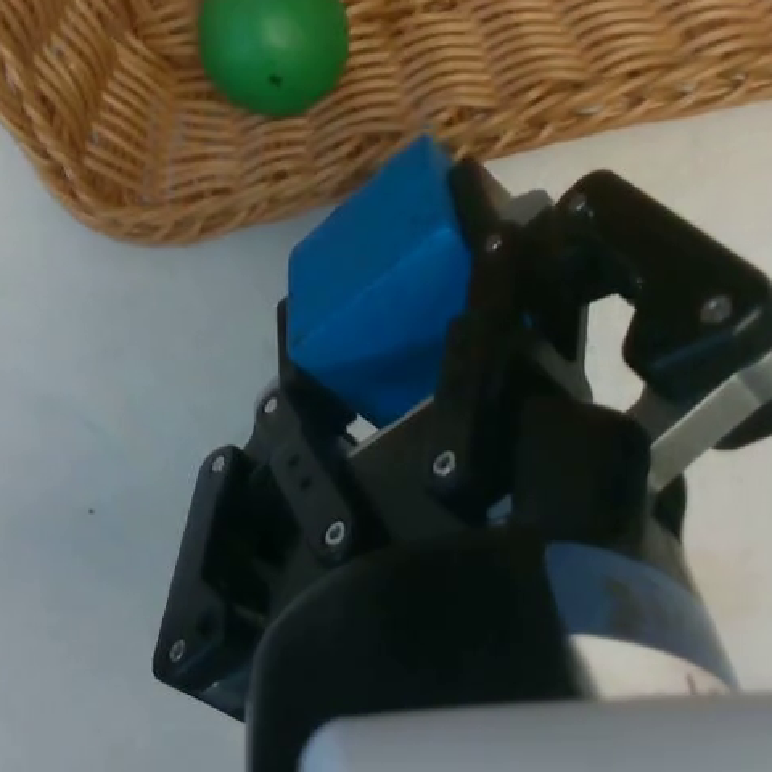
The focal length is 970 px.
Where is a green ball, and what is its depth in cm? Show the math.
Location: (275, 49)
Endpoints: (201, 58), (346, 58)
Apparent span = 346 − 201 = 145 px
Real span ≈ 4.2 cm
Distance = focal length × real span ÷ apparent span = 970 × 4.2 ÷ 145 = 28.1 cm
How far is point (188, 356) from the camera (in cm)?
40.7
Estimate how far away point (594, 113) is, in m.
0.273
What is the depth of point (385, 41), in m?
0.303
